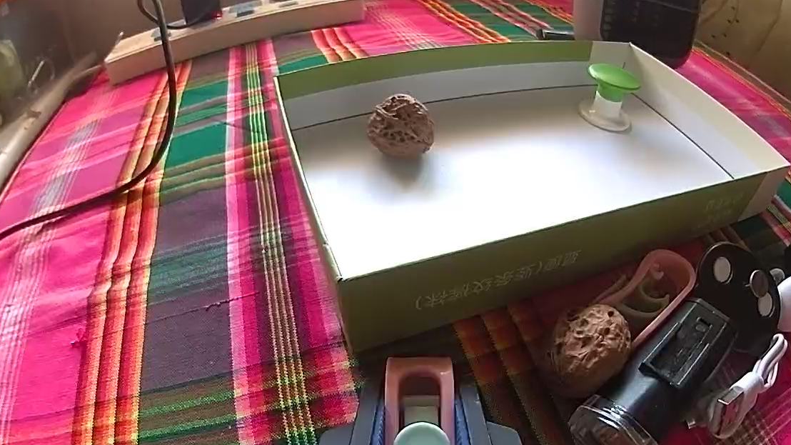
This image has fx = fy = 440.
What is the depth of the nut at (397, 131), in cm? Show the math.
Real span ≈ 2.8 cm
Edge pixels: (379, 150), (424, 106)
Span in pixels = √((424 - 379)² + (150 - 106)²) = 63 px
Distance = focal length × real span / span in pixels = 440 × 2.8 / 63 = 19.6 cm
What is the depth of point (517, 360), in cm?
13.8
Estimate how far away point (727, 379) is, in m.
0.13
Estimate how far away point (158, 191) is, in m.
0.19
